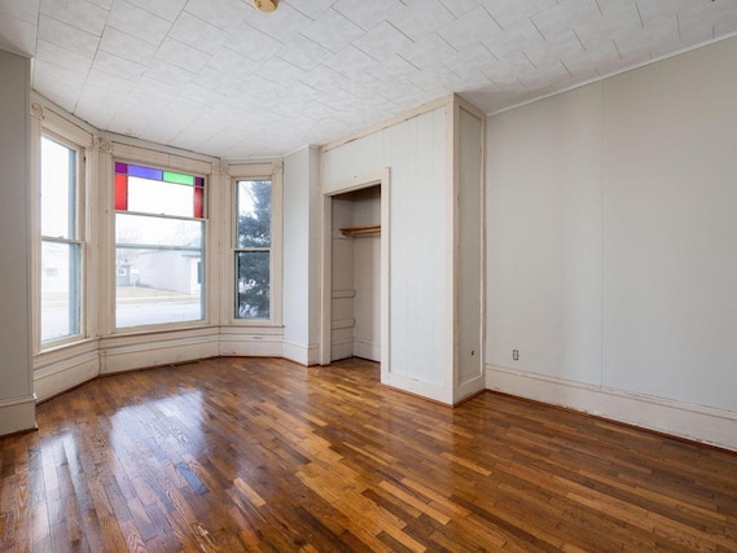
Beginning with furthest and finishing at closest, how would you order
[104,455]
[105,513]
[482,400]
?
[482,400]
[104,455]
[105,513]

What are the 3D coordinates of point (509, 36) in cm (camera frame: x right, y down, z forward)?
(100, -170, 264)

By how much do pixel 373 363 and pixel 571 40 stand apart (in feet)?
13.1

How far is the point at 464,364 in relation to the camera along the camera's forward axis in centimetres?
366

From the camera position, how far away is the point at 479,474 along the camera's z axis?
7.60 feet

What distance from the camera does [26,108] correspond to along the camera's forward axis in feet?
8.91

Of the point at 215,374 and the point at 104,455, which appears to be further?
the point at 215,374

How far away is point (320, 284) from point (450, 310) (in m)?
2.03

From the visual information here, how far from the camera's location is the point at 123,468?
7.44 feet

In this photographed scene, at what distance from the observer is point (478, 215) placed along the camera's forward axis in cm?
390

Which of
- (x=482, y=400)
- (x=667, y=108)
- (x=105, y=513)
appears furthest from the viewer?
(x=482, y=400)

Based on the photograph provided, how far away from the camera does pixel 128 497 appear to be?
6.46 ft

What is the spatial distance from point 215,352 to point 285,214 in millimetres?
2269

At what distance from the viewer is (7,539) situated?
1638 millimetres

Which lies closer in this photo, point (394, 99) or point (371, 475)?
point (371, 475)

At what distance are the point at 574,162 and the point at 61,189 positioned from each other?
5187 mm

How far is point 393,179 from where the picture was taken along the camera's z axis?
4.00 m

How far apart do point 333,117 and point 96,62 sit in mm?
2123

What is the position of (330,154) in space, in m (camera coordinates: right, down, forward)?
(-0.50, -1.60, 4.74)

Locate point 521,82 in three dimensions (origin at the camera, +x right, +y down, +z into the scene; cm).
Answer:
(134, -172, 329)

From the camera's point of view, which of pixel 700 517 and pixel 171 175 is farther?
pixel 171 175

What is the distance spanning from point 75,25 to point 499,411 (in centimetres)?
445

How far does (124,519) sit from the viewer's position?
180 centimetres
